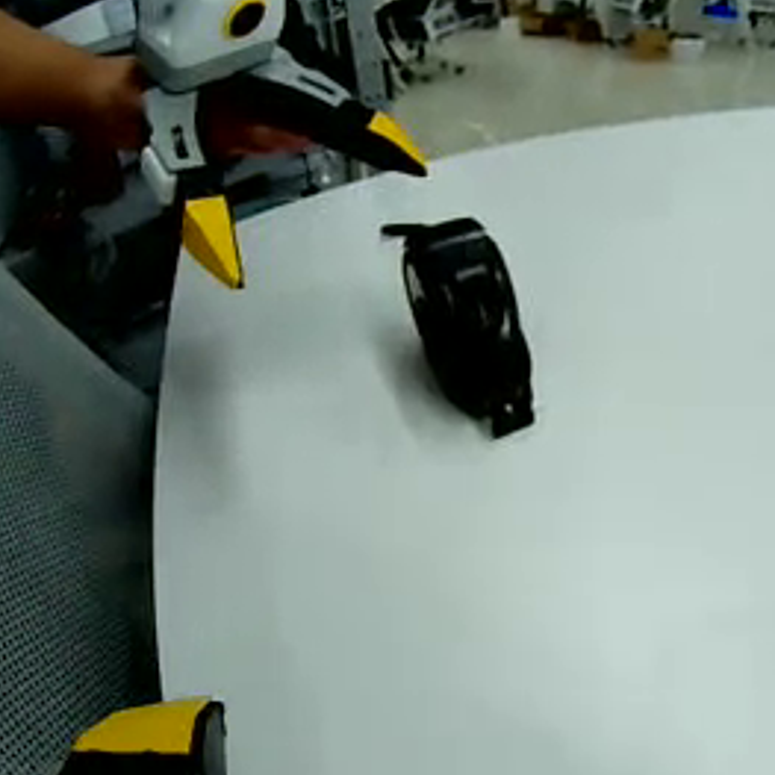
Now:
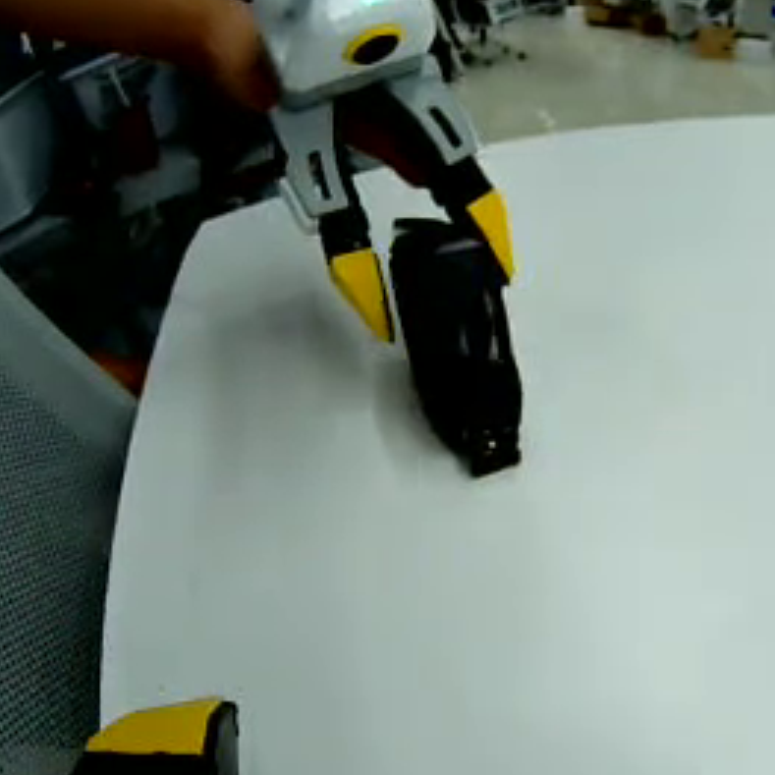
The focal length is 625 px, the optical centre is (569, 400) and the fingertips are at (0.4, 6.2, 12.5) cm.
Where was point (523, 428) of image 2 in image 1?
[535, 392]
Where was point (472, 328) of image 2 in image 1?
[488, 305]
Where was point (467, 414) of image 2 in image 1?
[484, 384]
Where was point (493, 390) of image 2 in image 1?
[507, 361]
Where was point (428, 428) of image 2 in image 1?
[445, 399]
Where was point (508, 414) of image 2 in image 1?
[520, 380]
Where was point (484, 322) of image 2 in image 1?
[497, 299]
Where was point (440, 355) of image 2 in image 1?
[452, 332]
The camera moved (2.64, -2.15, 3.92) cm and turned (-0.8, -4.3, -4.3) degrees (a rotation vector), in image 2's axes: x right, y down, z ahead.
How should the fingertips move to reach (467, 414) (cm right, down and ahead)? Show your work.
Match in image 1: (484, 384)
Lens distortion: small
Corrected for the turn = (484, 384) rotated by (0.8, 4.3, 4.3) degrees = (533, 371)
Disparity in x = 533 - 467 = 66 px
Pixels from centre = 533 - 569 = -36 px
Depth = (focal length * move right - pixels from centre * move ahead) / disparity = (625 * 2.64 - (-36) * 3.92) / 66 = (1650 - (-141.12)) / 66 = 1791.12 / 66 = 27.1 cm
Right of the camera = (x - centre x) * depth / focal length = (467 - 569) * 27.1 / 625 = -4.4 cm
Down from the camera = (y - centre y) * depth / focal length = (414 - 400) * 27.1 / 625 = 0.6 cm
From the fingertips = (right, down, depth) - fingertips = (-4.4, 0.6, 27.1) - (0.4, 6.2, 12.5) = (-4.8, -5.6, 14.6) cm
Between the fingers? no
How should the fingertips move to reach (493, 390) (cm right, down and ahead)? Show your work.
Match in image 1: (507, 361)
Lens distortion: small
Corrected for the turn = (507, 361) rotated by (0.8, 4.3, 4.3) degrees = (557, 350)
Disparity in x = 557 - 493 = 64 px
Pixels from centre = 557 - 569 = -12 px
Depth = (focal length * move right - pixels from centre * move ahead) / disparity = (625 * 2.64 - (-12) * 3.92) / 64 = (1650 - (-47.04)) / 64 = 1697.04 / 64 = 26.5 cm
Right of the camera = (x - centre x) * depth / focal length = (493 - 569) * 26.5 / 625 = -3.2 cm
Down from the camera = (y - centre y) * depth / focal length = (390 - 400) * 26.5 / 625 = -0.4 cm
From the fingertips = (right, down, depth) - fingertips = (-3.2, -0.4, 26.5) - (0.4, 6.2, 12.5) = (-3.6, -6.6, 14.0) cm
Between the fingers? no
